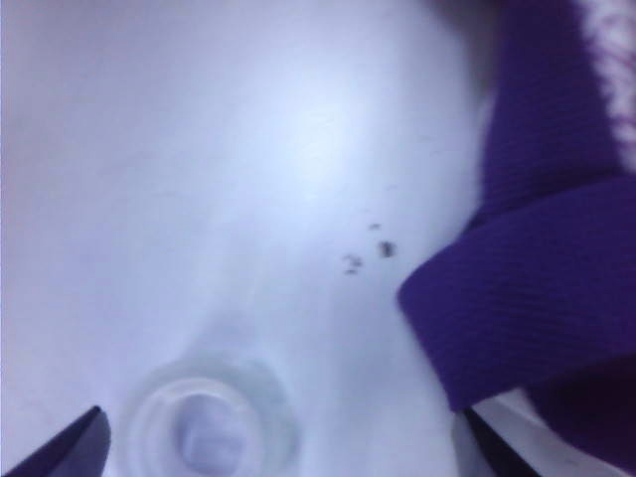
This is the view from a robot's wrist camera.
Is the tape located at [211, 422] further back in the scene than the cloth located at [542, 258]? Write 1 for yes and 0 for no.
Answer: 1
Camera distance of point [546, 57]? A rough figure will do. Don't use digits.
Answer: Four inches.
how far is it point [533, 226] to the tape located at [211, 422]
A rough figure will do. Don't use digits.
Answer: Four inches.
